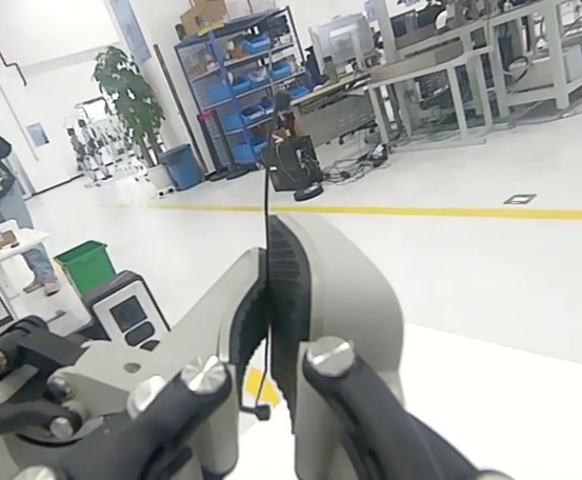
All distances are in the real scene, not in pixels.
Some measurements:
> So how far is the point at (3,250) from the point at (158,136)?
3.20 meters.
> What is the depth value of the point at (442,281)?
1.99 meters.
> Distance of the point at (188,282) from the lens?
2.82 meters.
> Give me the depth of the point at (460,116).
3.64 meters.
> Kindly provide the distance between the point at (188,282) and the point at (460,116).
2.39 meters.
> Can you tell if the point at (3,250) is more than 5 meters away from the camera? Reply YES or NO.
NO.
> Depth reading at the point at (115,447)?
0.07 meters.
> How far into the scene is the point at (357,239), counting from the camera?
2.67 meters.
